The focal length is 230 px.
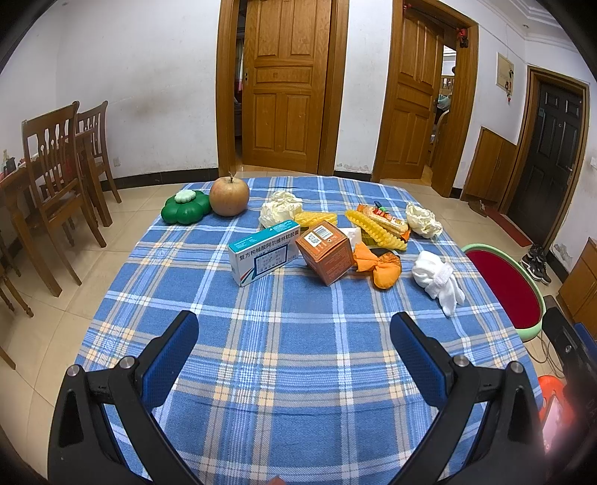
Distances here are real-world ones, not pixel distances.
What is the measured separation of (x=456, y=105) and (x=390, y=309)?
8.081ft

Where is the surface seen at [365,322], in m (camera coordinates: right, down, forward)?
(0.072, 0.078, 0.222)

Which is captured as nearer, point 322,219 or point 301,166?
point 322,219

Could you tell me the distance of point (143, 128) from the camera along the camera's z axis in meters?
1.490

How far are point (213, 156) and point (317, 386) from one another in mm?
1941

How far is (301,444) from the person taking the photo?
0.411 feet

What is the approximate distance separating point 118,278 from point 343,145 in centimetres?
185.3

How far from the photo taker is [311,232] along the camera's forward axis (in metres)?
0.256

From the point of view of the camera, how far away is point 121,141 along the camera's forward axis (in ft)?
4.969

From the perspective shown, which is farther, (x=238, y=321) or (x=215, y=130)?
(x=215, y=130)

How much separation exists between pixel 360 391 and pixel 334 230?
6.49 inches

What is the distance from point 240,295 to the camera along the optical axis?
0.242 metres

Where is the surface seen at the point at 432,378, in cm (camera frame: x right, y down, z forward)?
(4.9, 4.7, 6.1)

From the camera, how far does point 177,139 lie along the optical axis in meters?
1.613

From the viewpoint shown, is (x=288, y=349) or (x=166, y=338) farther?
(x=288, y=349)

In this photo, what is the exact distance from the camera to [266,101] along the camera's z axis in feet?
5.877

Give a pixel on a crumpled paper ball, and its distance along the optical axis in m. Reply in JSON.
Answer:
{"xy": [280, 207], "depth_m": 0.327}

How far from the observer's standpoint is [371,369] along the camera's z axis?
0.179m
